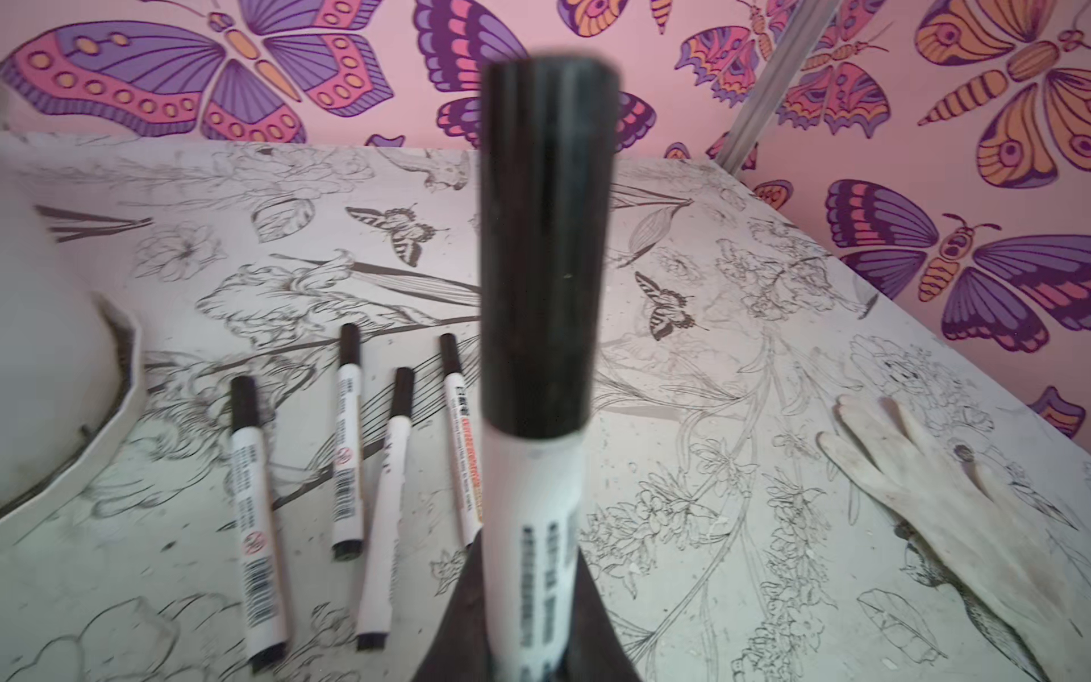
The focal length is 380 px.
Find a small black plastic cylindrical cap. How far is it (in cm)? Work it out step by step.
Location: (403, 377)
Endpoints: (401, 415), (404, 367)
Size in pixels = √((404 − 401)² + (415 − 367)²) = 48 px
Physical size ≈ 3.1 cm
Depth = focal length × physical size / size in pixels = 380 × 3.1 / 48 = 24.5 cm
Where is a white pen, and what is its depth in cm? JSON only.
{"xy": [380, 566], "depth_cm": 17.8}
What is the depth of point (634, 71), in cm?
53.4
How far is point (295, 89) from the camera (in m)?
0.397
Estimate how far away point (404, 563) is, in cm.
19.2
